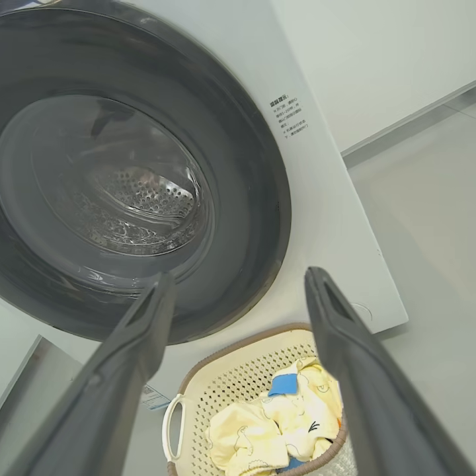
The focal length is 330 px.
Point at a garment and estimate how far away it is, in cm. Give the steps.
Pixel: (246, 443)
Opposite edges: (208, 445), (281, 434)
Size in the image = sqrt((281 - 208)^2 + (445 - 434)^2) = 74 px
Physical size: about 12.0 cm
Distance = focal length * physical size / size in the image = 330 * 12.0 / 74 = 53.5 cm
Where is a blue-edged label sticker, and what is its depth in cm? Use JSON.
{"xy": [284, 384], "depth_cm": 54.7}
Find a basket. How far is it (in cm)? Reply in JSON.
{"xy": [229, 379], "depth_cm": 59.6}
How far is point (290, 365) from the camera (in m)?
0.579
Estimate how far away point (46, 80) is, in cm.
33.2
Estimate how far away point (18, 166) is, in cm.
41.6
